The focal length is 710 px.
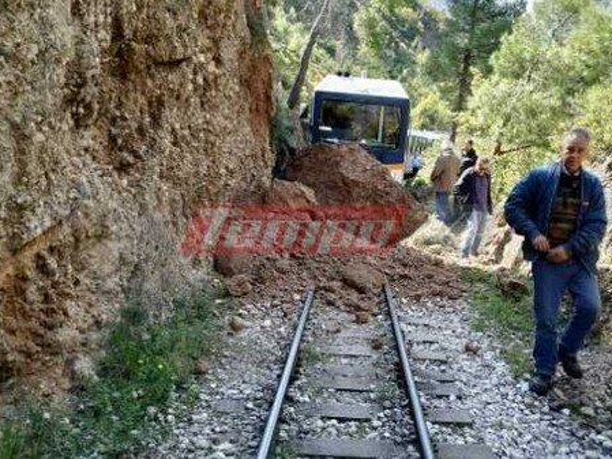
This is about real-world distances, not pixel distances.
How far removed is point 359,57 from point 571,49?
82.9ft

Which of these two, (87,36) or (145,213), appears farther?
(145,213)

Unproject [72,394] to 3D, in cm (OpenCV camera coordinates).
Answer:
(-169, 120, 526)

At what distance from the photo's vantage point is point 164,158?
7.61 metres

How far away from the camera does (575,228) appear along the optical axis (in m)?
5.50

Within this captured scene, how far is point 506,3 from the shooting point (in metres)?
31.6

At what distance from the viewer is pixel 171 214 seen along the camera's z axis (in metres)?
7.81

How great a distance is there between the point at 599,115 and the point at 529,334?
632cm

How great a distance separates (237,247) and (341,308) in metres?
1.84

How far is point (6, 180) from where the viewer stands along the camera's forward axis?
4.61m

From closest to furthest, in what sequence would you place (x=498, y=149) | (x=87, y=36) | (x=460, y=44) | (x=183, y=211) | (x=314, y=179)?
(x=87, y=36)
(x=183, y=211)
(x=314, y=179)
(x=498, y=149)
(x=460, y=44)

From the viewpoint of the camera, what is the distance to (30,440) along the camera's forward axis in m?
4.47

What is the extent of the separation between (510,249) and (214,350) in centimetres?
608

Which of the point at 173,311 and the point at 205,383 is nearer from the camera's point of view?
the point at 205,383

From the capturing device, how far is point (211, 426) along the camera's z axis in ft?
16.8

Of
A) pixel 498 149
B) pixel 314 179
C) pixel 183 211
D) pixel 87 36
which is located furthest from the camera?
pixel 498 149

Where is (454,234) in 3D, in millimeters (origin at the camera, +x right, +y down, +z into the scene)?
(3099, 114, 14694)

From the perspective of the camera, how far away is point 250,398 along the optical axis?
18.6ft

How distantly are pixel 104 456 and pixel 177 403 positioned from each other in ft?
3.08

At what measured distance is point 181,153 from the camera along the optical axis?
812 cm

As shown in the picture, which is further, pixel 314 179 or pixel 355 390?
pixel 314 179

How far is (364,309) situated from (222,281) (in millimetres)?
1800

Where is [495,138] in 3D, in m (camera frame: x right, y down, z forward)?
(6.06, -2.92, 22.48)
